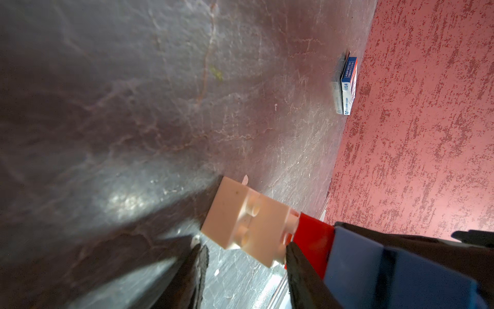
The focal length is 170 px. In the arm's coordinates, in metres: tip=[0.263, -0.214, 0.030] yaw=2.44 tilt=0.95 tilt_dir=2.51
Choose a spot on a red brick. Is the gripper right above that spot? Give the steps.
Red brick: pixel (313, 241)
Going straight down, the gripper lands at: (245, 252)
Offset right in the image ≈ 0.021 m
Offset up in the image ≈ 0.007 m
Image right, in the arm's axes = (cos(yaw), sin(yaw)) = (cos(2.44), sin(2.44)) = (-0.764, 0.645)
Image up, in the arm's axes = (-sin(yaw), cos(yaw)) = (-0.645, -0.764)
Move = offset right × image right + offset up × image up = 0.021 × (-0.764, 0.645) + 0.007 × (-0.645, -0.764) = (-0.021, 0.008) m
Target = tip + move = (0.263, -0.214) + (-0.021, 0.008) = (0.242, -0.206) m
Length of the move = √((-0.021)² + 0.008²) = 0.022 m
Lined up (within 0.02 m)? 0.022 ≥ 0.02, so no
